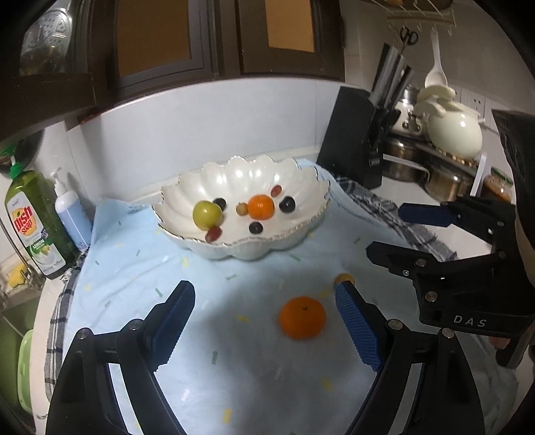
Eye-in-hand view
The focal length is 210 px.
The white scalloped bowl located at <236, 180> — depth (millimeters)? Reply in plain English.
Along the camera's viewing axis, the white scalloped bowl located at <236, 180> is 420 mm out.
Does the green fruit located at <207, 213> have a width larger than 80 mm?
No
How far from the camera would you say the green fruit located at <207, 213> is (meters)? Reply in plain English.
The distance between the lens and the green fruit located at <207, 213> is 0.303 m.
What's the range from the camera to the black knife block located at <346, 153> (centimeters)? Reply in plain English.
From where the picture was taken, the black knife block located at <346, 153> is about 41.0 cm away.
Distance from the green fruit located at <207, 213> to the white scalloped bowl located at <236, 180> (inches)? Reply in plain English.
The distance of the white scalloped bowl located at <236, 180> from the green fruit located at <207, 213> is about 5.7 in.
